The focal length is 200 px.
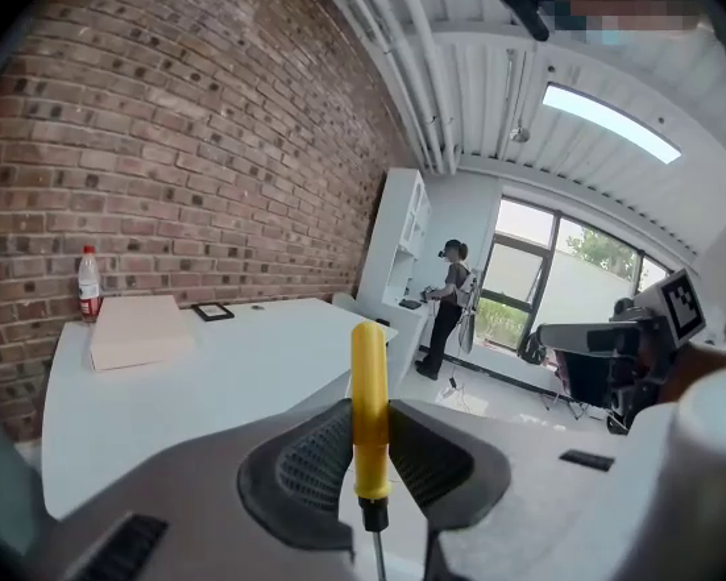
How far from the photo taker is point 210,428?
245 mm

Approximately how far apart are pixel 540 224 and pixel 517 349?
1857 millimetres

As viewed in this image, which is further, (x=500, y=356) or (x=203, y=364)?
(x=500, y=356)

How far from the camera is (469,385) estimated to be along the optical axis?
1990mm

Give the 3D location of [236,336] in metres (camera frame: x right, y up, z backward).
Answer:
(-0.406, -0.143, -0.563)

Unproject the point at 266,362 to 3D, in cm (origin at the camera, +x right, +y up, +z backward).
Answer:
(-26.5, -19.6, -49.1)

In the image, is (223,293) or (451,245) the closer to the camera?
(223,293)

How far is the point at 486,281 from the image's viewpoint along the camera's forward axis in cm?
260.3

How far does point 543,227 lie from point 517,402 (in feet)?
7.915

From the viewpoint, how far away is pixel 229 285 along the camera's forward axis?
2.536 ft

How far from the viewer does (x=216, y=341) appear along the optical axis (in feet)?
1.613

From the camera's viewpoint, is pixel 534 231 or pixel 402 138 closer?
pixel 402 138

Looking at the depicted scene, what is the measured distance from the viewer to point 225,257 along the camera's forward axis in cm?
72.4

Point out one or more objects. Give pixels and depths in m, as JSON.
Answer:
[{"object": "screwdriver", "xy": [368, 406], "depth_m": 0.095}, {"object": "person", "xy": [447, 301], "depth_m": 1.989}]

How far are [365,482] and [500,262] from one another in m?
3.173

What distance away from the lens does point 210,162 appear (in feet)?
1.786

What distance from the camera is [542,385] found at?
1.969 meters

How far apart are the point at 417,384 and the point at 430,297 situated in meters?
0.924
